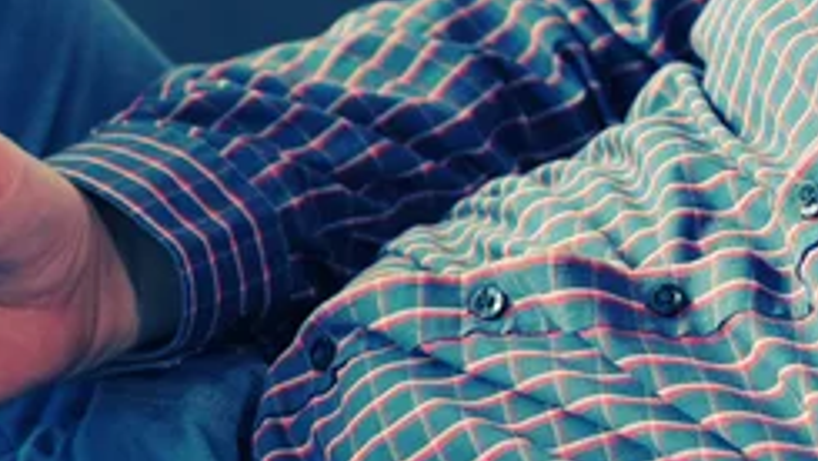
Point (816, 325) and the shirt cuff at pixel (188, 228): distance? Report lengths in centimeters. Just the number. 19.1
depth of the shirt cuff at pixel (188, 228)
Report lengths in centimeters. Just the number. 90.6
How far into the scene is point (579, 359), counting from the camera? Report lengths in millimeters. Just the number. 873
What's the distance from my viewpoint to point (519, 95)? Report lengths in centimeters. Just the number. 100.7
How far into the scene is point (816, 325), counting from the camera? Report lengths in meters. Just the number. 0.854
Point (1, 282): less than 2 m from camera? Yes
